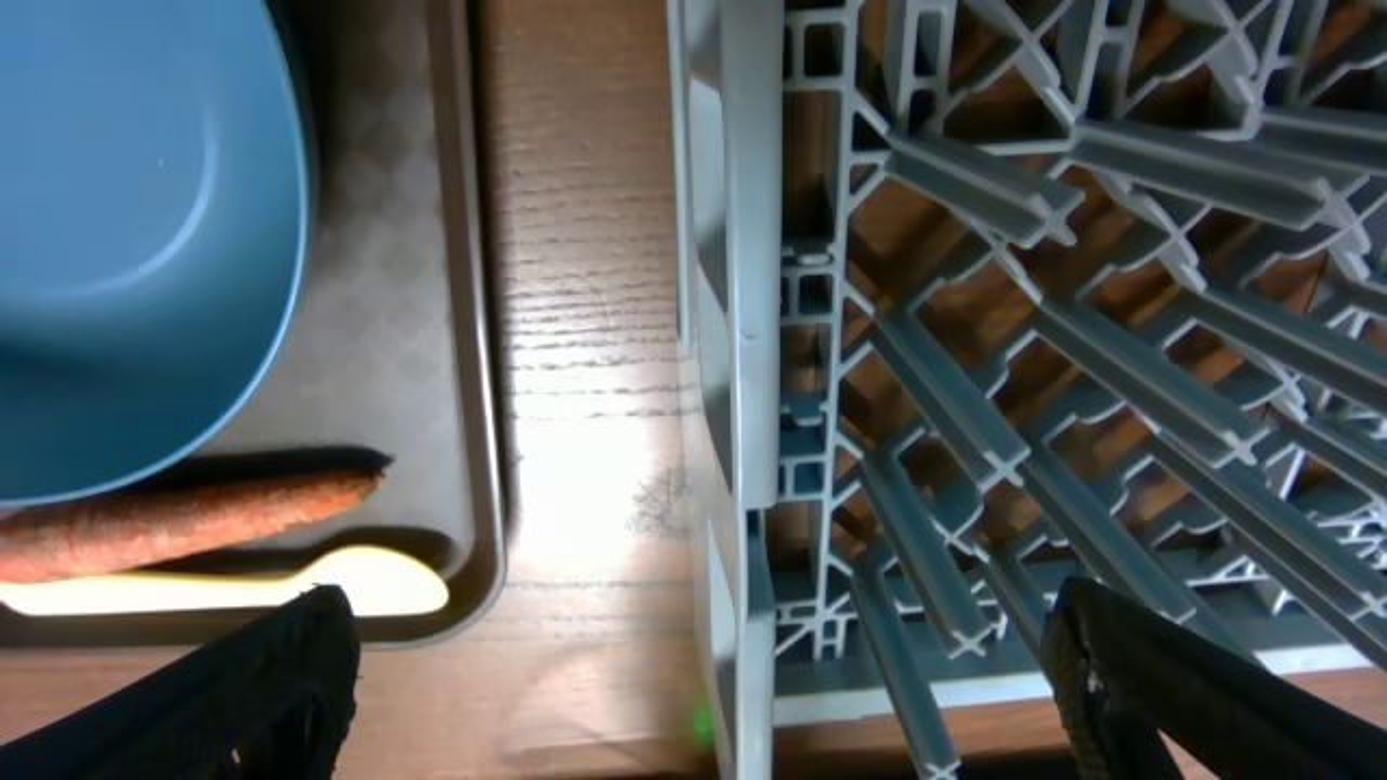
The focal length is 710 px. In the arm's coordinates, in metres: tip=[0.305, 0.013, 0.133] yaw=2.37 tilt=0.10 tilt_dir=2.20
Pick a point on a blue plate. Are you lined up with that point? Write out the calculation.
Blue plate: at (157, 161)
Spot straight below the gripper: (646, 299)
Offset right in the image ≈ -0.134 m
Offset up in the image ≈ 0.046 m
Image right, in the arm's axes = (cos(yaw), sin(yaw)) = (cos(2.37), sin(2.37)) = (-0.717, 0.697)
Image up, in the arm's axes = (-sin(yaw), cos(yaw)) = (-0.697, -0.717)
Move = offset right × image right + offset up × image up = -0.134 × (-0.717, 0.697) + 0.046 × (-0.697, -0.717) = (0.064, -0.126) m
New position = tip + move = (0.305, 0.013) + (0.064, -0.126) = (0.369, -0.113) m
Distance to move = √(0.064² + (-0.126)²) = 0.141 m
Lined up (within 0.02 m)? 0.141 ≥ 0.02, so no
